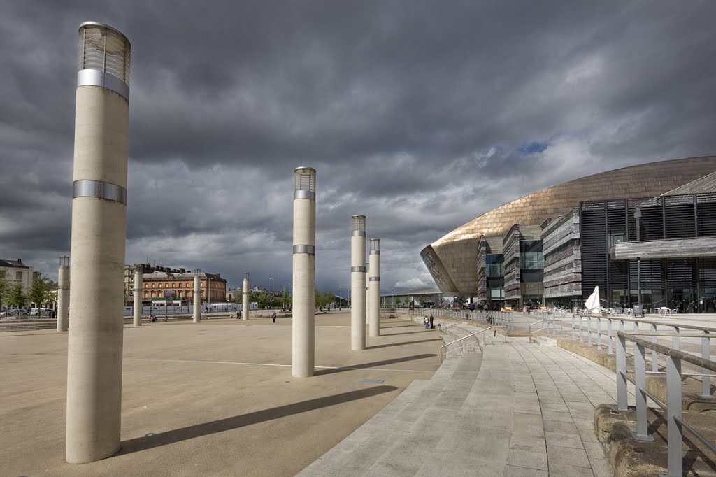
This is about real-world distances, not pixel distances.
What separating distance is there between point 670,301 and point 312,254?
5367cm

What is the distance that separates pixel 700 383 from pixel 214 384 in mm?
12011

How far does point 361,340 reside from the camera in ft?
75.7

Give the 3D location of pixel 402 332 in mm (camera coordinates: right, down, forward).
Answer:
(3460, 7328, 35469)

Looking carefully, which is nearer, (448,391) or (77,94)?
(77,94)

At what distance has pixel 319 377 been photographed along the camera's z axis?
14.8m

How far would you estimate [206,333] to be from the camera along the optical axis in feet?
121

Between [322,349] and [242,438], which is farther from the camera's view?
[322,349]

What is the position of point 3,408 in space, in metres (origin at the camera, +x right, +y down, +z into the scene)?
(-8.42, 4.05, 10.83)

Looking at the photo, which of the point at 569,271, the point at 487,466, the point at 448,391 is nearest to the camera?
the point at 487,466

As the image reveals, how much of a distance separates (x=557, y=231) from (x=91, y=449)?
6927cm

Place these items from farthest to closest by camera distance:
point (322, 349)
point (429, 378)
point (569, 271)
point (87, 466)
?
point (569, 271) > point (322, 349) > point (429, 378) > point (87, 466)

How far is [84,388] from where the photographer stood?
7.05m

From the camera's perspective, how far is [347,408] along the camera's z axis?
417 inches

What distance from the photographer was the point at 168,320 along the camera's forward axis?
65.5 metres

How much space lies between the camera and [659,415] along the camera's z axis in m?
5.77

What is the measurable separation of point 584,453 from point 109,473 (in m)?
6.69

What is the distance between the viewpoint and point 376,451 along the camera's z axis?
22.5 ft

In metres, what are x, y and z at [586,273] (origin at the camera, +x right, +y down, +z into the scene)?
(29.59, 4.47, 58.81)

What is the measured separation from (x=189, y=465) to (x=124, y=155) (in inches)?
203

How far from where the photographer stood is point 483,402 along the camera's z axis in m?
9.13

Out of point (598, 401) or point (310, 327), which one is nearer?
point (598, 401)

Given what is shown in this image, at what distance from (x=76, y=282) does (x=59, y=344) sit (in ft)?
84.8
